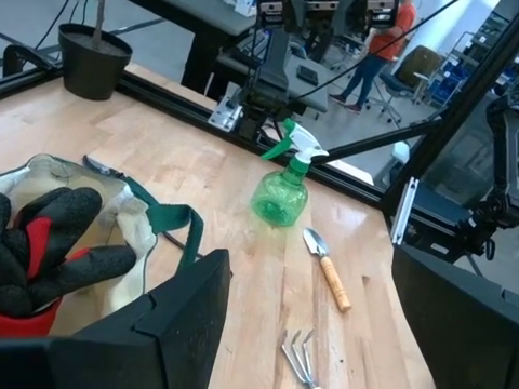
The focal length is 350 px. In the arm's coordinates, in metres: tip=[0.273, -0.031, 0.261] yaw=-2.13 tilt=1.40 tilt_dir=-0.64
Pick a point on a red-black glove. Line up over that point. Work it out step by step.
Red-black glove: pixel (20, 254)
Spot straight below the gripper: below the image
Gap right in the image ≈ -0.127 m
Gap up in the image ≈ 0.087 m
Image right, in the arm's axes = (cos(yaw), sin(yaw)) = (cos(-2.13), sin(-2.13)) = (-0.531, -0.848)
Image up, in the arm's axes = (-sin(yaw), cos(yaw)) = (0.848, -0.531)
Move = gap right × image right + gap up × image up = -0.127 × (-0.531, -0.848) + 0.087 × (0.848, -0.531) = (0.141, 0.061) m
Goal = tip + move = (0.273, -0.031) + (0.141, 0.061) = (0.414, 0.030) m
Length of the move = √(0.141² + 0.061²) = 0.154 m
Already lined up (within 0.02 m)? 0.154 ≥ 0.02, so no
